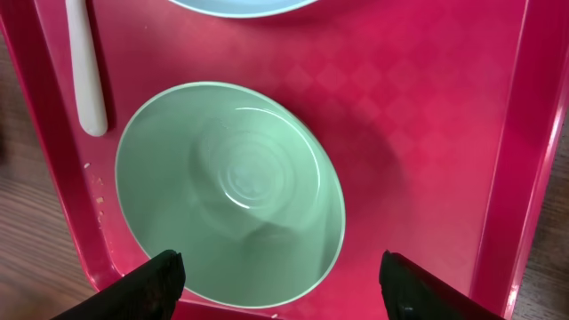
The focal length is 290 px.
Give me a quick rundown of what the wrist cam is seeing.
A pale green bowl sits empty on a pinkish-red tray with a faint checked pattern, and part of a light blue dish shows at the top edge. A white handle-like object lies at the upper left, and dark wood is visible around the tray. Two black gripper fingers poke in at the bottom.
Quick one: the spot at x=312, y=60 or the spot at x=224, y=237, which is farther out from the camera?
My answer is the spot at x=224, y=237.
distance camera the spot at x=321, y=204
I'd say 168 mm.
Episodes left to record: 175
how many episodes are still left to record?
There are 175 episodes left to record.
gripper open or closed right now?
Open, fingers apart
Quick sanity check: the pale green-blue bowl at x=230, y=192 more than 470 mm out from the camera? Answer yes or no.
no
